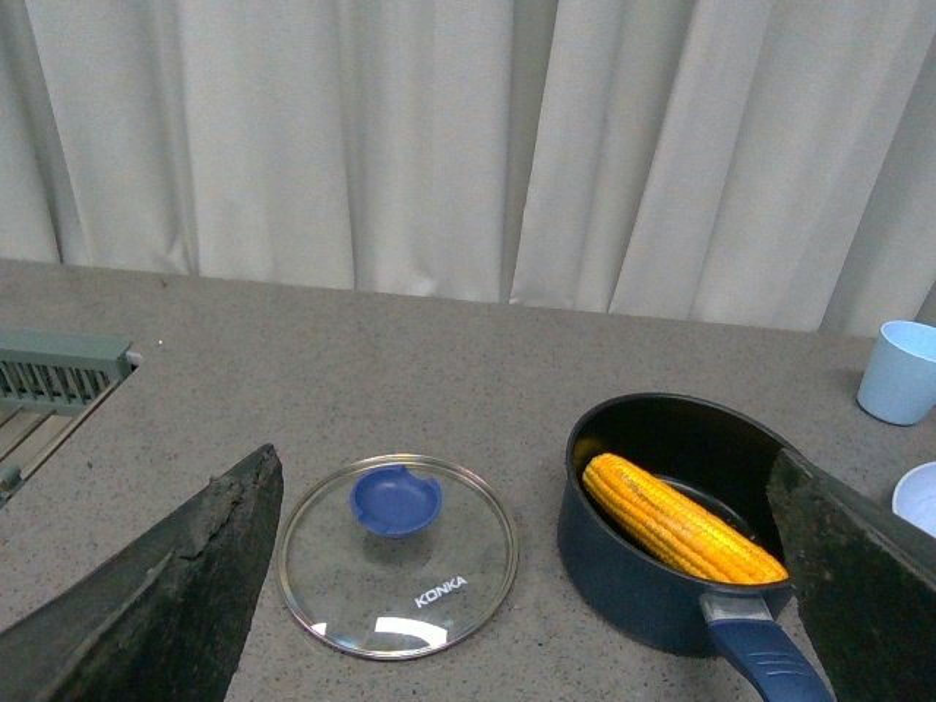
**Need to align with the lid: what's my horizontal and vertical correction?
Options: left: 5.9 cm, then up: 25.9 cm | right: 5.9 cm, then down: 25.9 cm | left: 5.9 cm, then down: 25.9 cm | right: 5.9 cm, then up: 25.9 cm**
left: 5.9 cm, then down: 25.9 cm

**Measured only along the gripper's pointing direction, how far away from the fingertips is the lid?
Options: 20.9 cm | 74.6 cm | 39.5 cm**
20.9 cm

